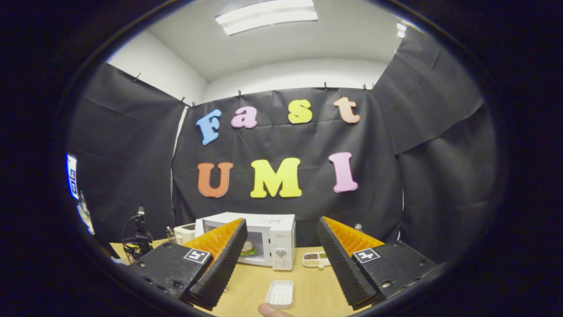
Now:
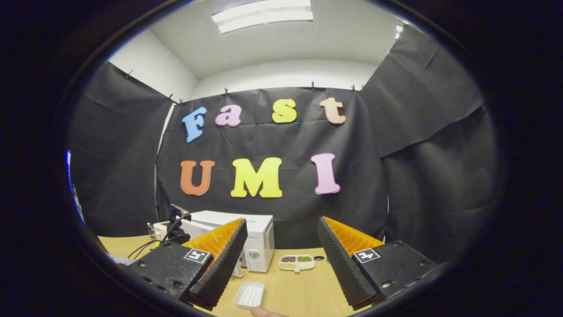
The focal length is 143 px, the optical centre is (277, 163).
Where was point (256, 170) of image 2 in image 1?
[275, 171]
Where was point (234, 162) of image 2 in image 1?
[253, 163]
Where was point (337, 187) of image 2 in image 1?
[354, 185]
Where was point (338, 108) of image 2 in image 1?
[352, 108]
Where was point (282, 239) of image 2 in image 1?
[303, 237]
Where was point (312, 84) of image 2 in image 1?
[325, 84]
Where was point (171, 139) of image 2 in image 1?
[186, 142]
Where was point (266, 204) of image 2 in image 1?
[286, 203]
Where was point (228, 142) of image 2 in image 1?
[246, 144]
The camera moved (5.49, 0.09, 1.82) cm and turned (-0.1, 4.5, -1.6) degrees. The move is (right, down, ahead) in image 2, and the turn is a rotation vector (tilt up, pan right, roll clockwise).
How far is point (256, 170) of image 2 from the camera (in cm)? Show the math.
Same point in image 1: (275, 171)
Lens distortion: small
Without the rotation = (275, 171) rotated by (0.1, -4.5, 1.6) degrees = (264, 171)
Disparity in x = 264 - 256 = 8 px, too small to triangulate
Depth ≈ 98.1 cm
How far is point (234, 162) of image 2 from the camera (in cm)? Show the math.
Same point in image 1: (253, 163)
Lens distortion: small
Without the rotation = (253, 163) rotated by (0.1, -4.5, 1.6) degrees = (241, 162)
Disparity in x = 241 - 234 = 7 px, too small to triangulate
Depth ≈ 99.2 cm
